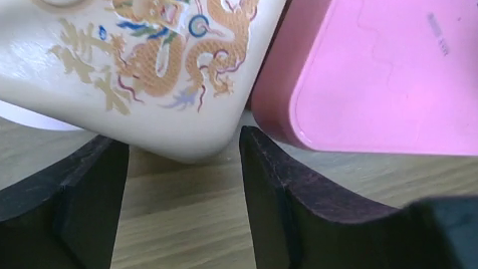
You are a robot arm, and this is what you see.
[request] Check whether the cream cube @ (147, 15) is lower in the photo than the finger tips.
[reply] No.
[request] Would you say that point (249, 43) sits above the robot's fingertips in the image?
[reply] Yes.
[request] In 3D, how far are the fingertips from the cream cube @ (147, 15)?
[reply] About 7.9 centimetres from the cream cube @ (147, 15).
